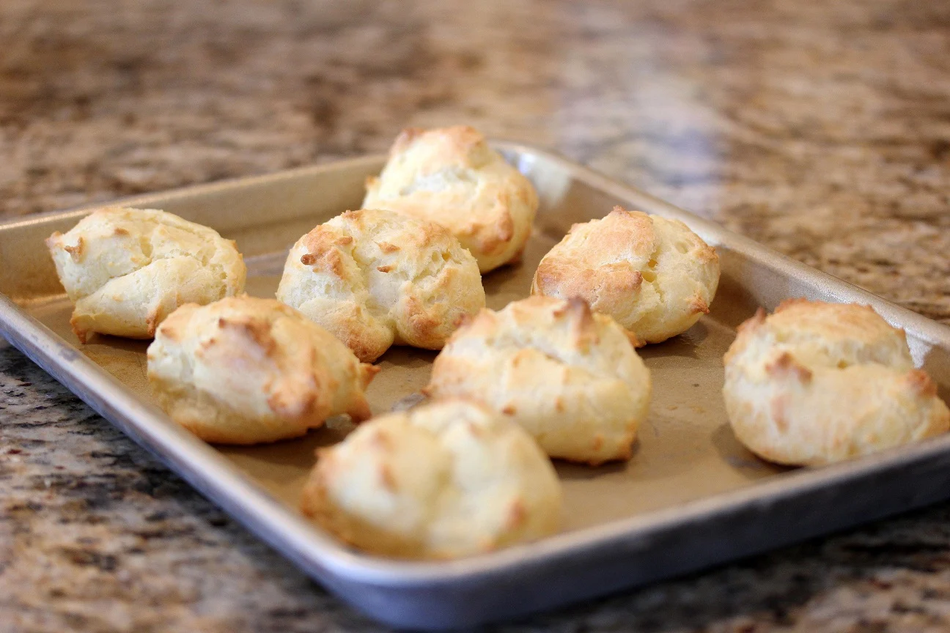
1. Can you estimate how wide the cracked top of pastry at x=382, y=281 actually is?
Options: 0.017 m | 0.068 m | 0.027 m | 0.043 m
0.068 m
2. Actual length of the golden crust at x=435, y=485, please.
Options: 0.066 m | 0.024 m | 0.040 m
0.066 m
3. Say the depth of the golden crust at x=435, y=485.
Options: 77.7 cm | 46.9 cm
46.9 cm
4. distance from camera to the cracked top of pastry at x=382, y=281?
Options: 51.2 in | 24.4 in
24.4 in
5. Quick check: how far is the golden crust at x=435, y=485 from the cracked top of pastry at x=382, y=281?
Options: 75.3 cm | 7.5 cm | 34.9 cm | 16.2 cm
16.2 cm
